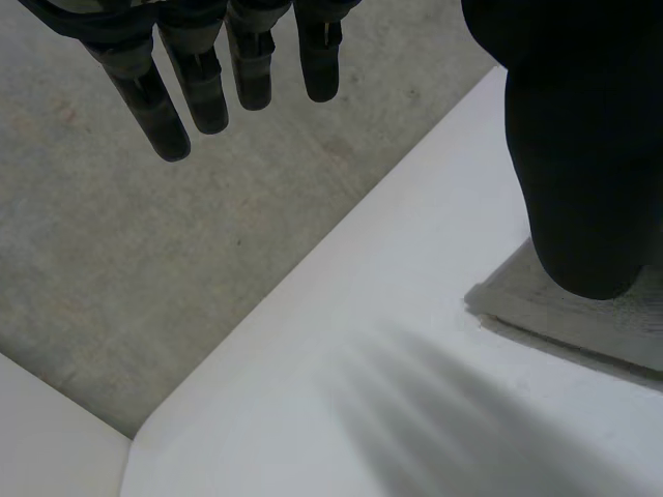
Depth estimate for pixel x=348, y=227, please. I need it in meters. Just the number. 0.683
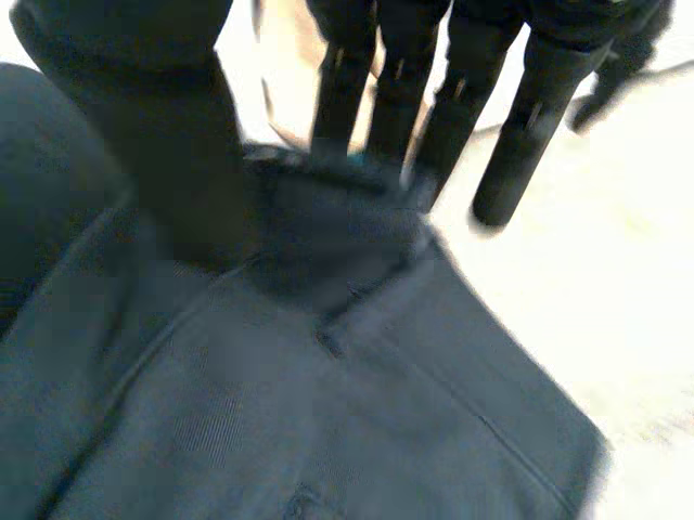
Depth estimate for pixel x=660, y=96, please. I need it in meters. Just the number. 0.758
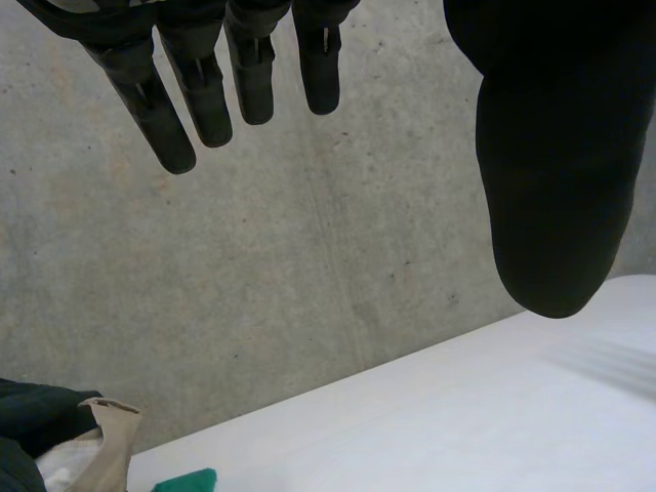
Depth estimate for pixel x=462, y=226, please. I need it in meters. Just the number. 0.789
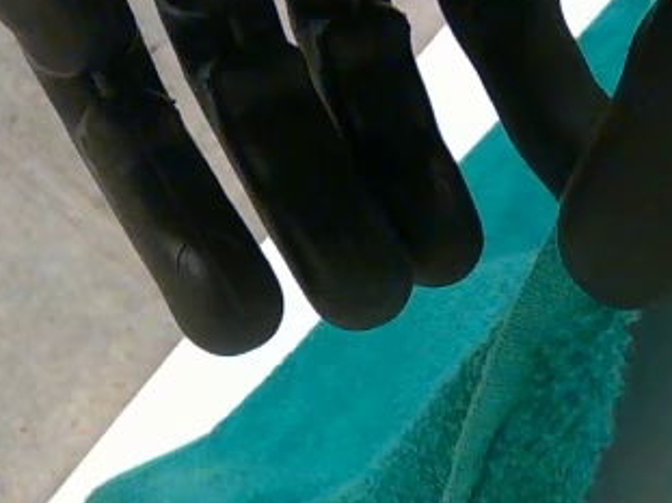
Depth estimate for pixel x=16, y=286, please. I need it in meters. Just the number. 0.675
